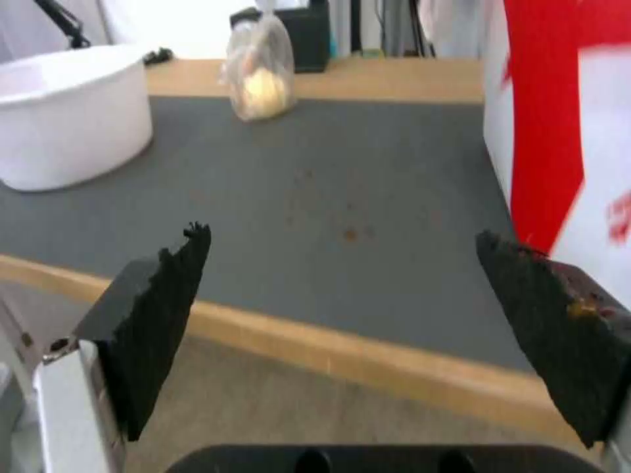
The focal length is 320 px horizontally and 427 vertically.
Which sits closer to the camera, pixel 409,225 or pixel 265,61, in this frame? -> pixel 409,225
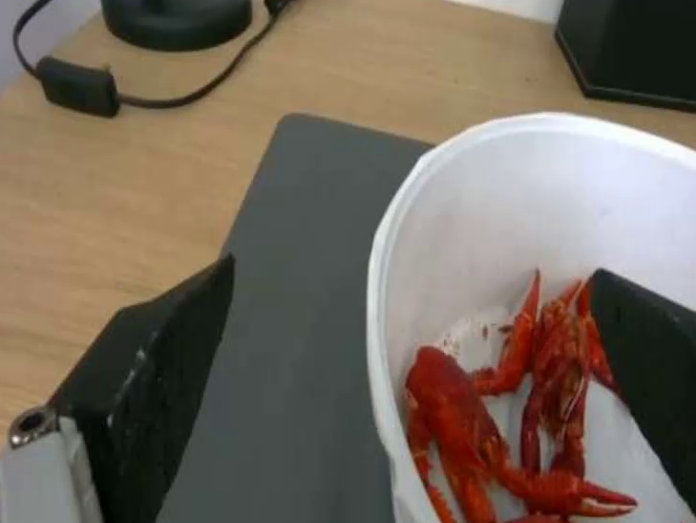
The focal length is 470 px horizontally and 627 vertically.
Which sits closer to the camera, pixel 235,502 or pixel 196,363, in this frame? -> pixel 196,363
